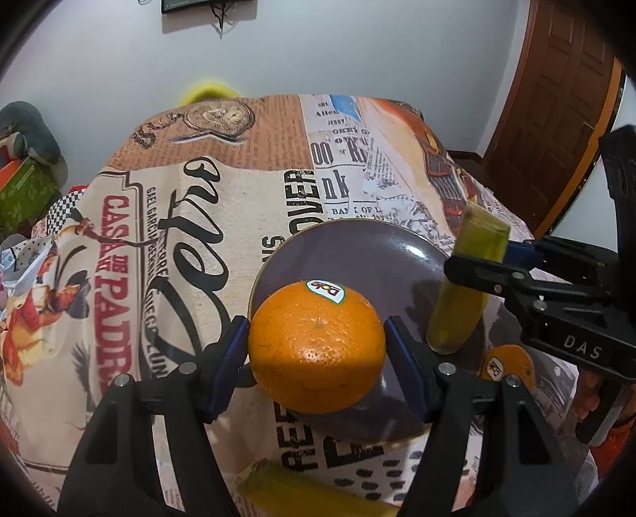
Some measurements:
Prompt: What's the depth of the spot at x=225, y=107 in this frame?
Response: approx. 37 cm

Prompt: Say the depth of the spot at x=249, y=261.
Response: approx. 22 cm

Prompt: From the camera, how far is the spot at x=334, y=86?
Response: approx. 104 cm

